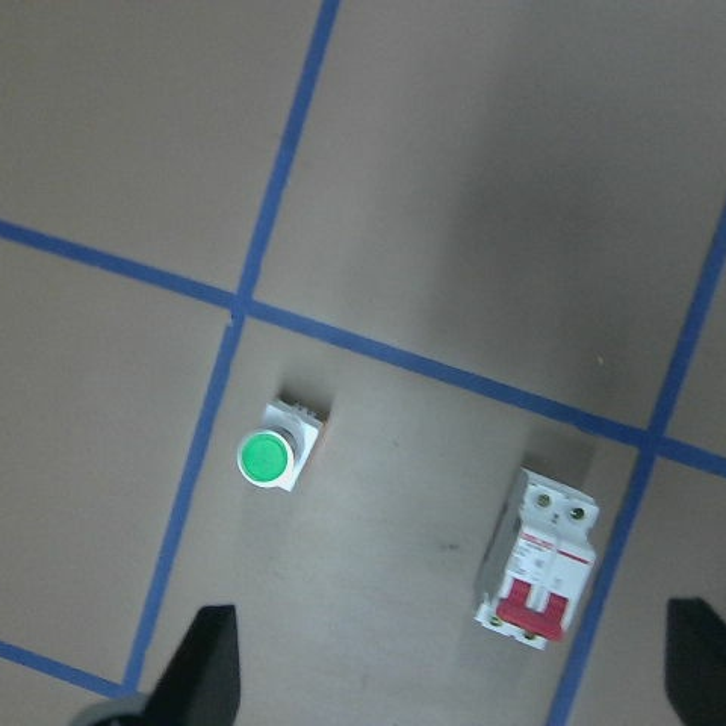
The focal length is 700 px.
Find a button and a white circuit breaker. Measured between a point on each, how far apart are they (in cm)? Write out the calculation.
Button: at (269, 456), depth: about 33.4 cm
White circuit breaker: at (539, 560), depth: about 31.9 cm
Difference in the image plane: about 13.3 cm
Depth difference = 33.4 - 31.9 = 1.5 cm
Straight-line distance = sqrt(difference in the image plane^2 + depth difference^2) = sqrt(13.3^2 + 1.5^2) = 13.4 cm
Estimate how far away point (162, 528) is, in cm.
40.3
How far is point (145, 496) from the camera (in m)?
0.403
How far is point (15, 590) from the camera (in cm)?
41.3
